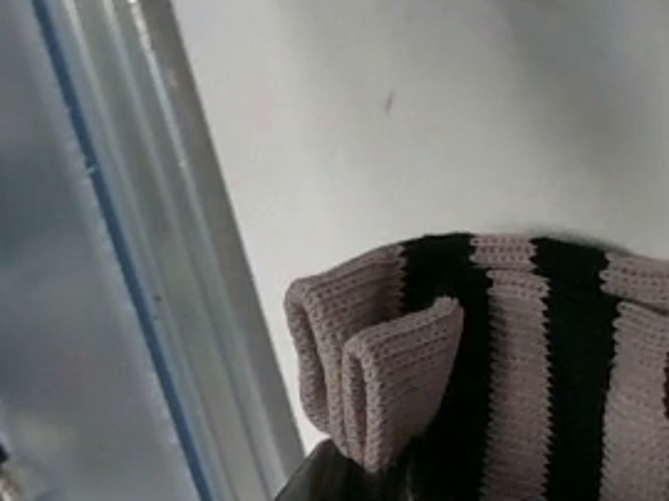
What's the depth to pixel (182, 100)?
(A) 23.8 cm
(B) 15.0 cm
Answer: (A)
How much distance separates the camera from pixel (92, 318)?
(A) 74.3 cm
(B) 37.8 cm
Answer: (B)
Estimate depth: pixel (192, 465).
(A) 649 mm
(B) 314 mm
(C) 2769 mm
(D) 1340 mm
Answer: (B)
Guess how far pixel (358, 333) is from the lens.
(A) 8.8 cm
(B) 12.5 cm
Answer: (B)
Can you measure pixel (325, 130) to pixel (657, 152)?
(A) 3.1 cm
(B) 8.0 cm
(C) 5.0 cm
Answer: (B)
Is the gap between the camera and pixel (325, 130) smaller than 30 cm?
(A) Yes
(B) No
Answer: (A)
